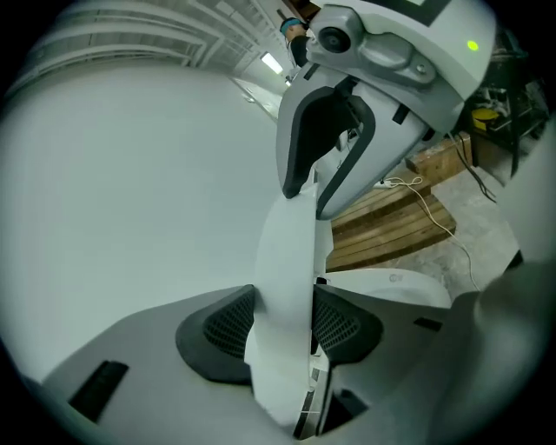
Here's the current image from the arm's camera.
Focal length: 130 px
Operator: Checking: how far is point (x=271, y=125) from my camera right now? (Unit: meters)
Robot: 1.544 m
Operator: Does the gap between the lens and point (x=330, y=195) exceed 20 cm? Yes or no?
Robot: no
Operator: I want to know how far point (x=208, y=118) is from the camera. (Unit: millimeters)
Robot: 737 mm
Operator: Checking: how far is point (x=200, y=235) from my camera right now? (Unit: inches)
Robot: 18.7 in
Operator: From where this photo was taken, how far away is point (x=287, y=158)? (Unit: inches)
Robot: 4.2 in
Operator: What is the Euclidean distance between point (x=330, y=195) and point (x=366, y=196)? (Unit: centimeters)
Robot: 130.9 cm
